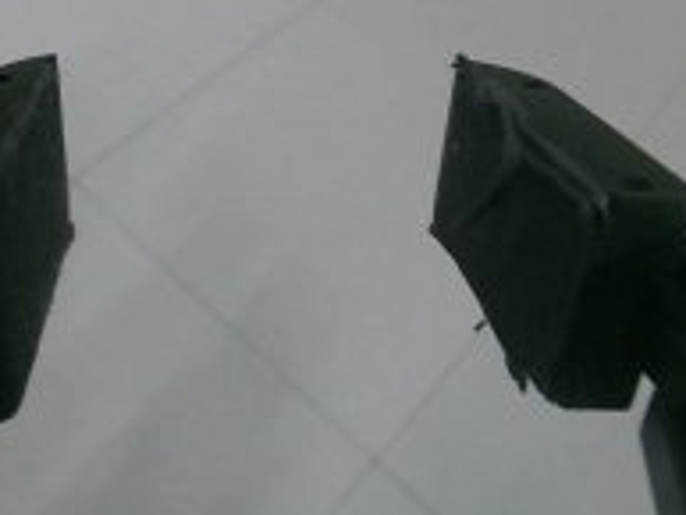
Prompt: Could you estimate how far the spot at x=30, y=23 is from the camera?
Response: approx. 19.5cm

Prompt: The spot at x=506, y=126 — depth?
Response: approx. 10.1cm

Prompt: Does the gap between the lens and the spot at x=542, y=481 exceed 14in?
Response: no

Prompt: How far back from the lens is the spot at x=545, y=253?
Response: approx. 9.4cm

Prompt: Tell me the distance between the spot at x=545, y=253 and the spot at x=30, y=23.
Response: approx. 16.0cm

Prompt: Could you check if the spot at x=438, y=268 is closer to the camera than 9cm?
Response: no

